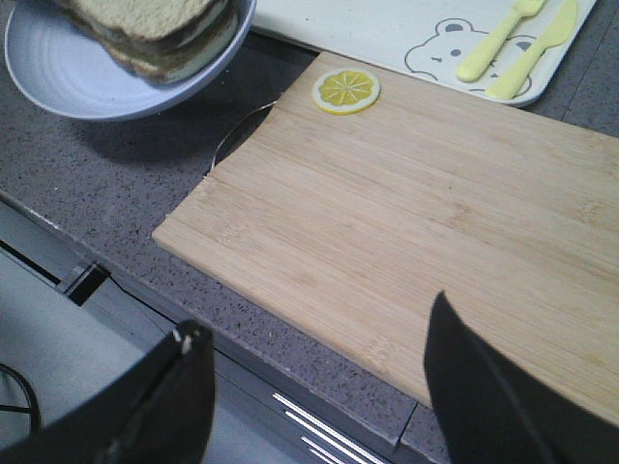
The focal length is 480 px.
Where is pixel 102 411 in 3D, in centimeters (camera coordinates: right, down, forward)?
(-3.2, 3.0, 7.6)

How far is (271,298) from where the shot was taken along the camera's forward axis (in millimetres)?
311

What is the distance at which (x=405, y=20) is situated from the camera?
0.485m

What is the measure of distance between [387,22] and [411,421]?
0.383 m

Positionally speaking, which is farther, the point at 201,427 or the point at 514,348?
the point at 514,348

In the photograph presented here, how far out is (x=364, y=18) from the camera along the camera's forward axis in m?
0.495

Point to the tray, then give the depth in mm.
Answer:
[387,29], 481 mm

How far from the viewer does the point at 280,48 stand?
48.7 cm

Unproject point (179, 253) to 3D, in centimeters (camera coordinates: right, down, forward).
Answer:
(-9.1, 2.4, 34.4)

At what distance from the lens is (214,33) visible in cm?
38.0

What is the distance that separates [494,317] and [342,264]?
9.8 centimetres

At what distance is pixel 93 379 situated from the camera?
1.193 meters

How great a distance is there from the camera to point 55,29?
0.440 metres

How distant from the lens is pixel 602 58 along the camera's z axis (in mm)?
425

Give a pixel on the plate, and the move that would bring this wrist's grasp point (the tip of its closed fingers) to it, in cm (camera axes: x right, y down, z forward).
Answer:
(68, 78), offset (-21.1, -15.6, 30.3)

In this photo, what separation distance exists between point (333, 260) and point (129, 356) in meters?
1.058

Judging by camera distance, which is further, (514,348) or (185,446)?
(514,348)
